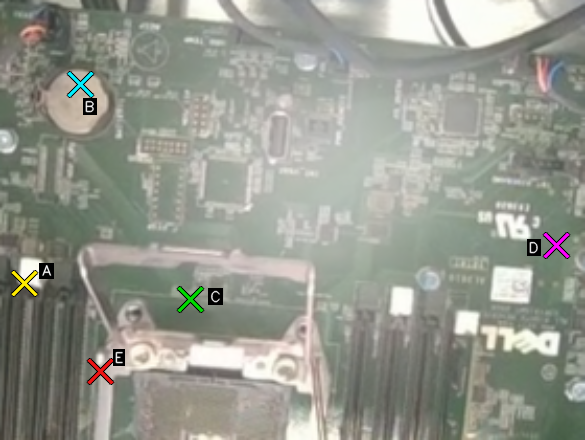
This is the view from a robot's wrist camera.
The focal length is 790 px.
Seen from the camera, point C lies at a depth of 26.1cm.
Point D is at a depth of 25.7cm.
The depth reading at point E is 26.1cm.
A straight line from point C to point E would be 3.8cm long.
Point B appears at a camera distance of 25.6cm.
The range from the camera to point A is 24.7cm.
